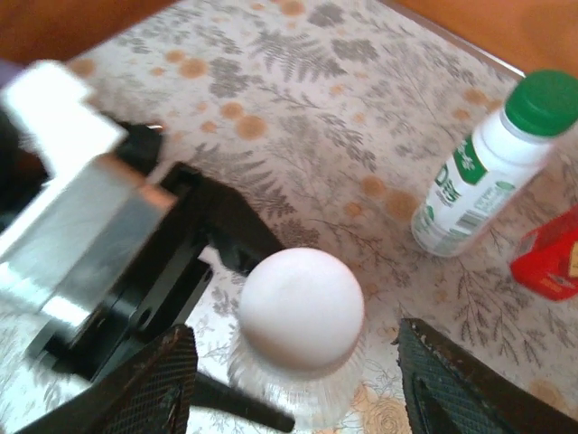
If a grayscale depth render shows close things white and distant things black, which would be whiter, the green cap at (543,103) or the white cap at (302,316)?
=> the white cap
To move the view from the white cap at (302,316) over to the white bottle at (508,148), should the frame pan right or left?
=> right
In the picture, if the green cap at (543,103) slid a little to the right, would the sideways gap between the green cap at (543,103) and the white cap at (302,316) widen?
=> yes
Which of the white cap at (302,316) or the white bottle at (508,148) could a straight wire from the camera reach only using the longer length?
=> the white bottle
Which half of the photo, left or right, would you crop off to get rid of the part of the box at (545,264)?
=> right
